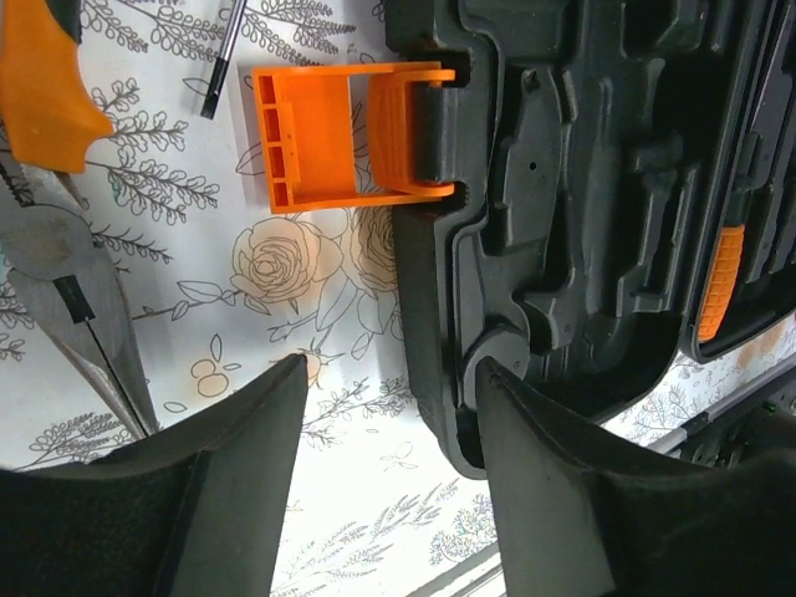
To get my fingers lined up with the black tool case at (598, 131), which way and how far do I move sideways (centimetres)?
Right by 8.1 cm.
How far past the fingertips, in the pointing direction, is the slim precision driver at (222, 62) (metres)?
Roughly 0.036 m.
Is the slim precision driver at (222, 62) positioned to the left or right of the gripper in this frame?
Left.
